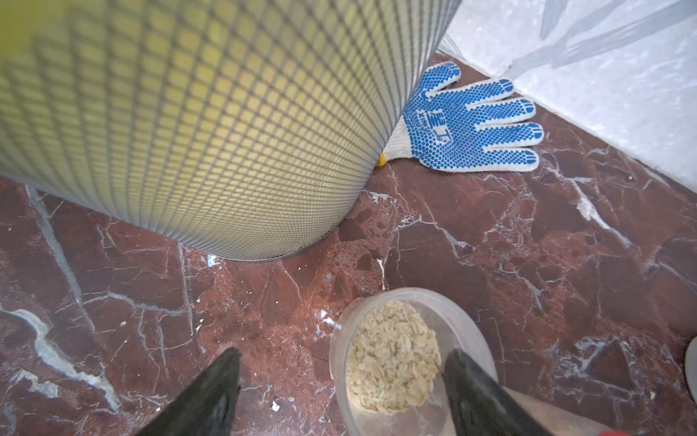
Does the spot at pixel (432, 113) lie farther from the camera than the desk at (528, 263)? Yes.
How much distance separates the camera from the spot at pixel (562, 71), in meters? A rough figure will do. It's 0.30 m away.
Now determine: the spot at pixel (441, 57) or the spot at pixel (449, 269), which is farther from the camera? The spot at pixel (441, 57) is the more distant one.
